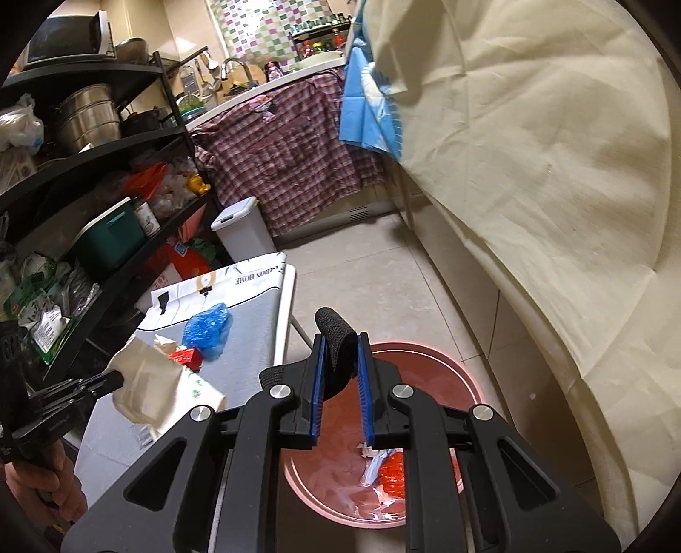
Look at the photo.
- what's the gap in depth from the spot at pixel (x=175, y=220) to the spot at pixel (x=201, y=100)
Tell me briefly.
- Approximately 437 mm.
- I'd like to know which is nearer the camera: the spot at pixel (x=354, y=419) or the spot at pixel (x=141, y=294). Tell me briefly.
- The spot at pixel (x=354, y=419).
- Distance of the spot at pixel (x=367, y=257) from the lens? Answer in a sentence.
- It's roughly 1063 mm from the lens.
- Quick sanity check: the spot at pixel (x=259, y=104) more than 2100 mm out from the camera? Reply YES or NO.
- NO
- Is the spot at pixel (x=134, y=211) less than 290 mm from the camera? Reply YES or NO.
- NO
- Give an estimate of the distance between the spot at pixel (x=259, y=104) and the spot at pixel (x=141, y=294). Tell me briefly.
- 908 mm
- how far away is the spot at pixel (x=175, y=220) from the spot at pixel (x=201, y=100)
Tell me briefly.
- Roughly 1114 mm in a straight line.
